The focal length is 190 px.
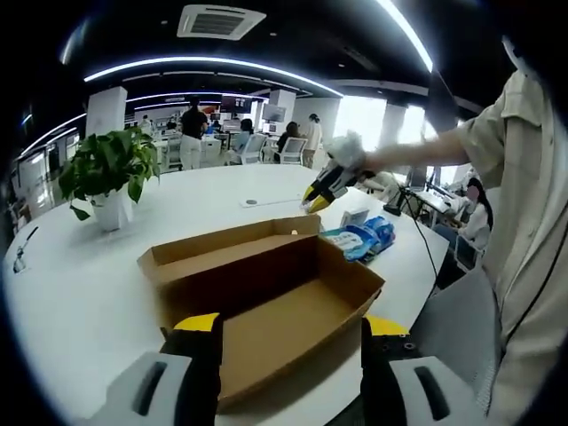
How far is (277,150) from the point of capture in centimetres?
305.2

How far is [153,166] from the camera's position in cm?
43.4

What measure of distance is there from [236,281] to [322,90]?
585.3 centimetres

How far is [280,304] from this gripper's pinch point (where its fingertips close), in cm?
19.3

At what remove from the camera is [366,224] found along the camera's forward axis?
53.9 centimetres

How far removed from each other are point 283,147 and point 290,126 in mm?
428

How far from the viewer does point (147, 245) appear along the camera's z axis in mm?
359

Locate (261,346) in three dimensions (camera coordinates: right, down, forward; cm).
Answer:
(-4.5, 16.4, 22.9)

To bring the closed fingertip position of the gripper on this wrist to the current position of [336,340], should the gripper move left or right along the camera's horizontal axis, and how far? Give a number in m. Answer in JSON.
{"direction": "right", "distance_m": 0.072}

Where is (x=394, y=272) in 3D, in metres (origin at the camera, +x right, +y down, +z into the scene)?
(0.264, 0.104, 0.427)

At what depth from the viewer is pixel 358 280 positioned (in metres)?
0.293

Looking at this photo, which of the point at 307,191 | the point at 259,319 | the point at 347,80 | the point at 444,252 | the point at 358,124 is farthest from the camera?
the point at 358,124

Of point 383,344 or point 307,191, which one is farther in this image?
point 307,191

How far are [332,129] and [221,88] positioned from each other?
12.838 feet

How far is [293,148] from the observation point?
3.011 metres

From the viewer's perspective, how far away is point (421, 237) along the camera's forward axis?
0.641m

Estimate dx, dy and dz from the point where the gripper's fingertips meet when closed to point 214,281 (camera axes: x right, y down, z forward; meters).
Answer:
(-0.107, 0.019, 0.114)

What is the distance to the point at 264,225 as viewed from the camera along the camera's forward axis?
0.455 m

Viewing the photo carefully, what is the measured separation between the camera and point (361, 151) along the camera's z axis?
346 mm

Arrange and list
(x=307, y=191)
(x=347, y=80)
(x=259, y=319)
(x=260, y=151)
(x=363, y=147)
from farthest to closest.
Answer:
1. (x=347, y=80)
2. (x=260, y=151)
3. (x=307, y=191)
4. (x=363, y=147)
5. (x=259, y=319)

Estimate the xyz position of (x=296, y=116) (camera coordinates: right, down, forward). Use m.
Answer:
(0.136, -3.820, 5.364)

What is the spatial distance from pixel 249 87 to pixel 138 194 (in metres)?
6.561

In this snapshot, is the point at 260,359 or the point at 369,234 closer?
the point at 260,359

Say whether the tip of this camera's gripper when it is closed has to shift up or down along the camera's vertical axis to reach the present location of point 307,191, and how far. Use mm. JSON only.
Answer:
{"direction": "up", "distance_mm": 148}

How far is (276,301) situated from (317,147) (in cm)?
385.8

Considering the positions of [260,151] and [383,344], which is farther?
[260,151]

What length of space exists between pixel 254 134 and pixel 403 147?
2627 millimetres
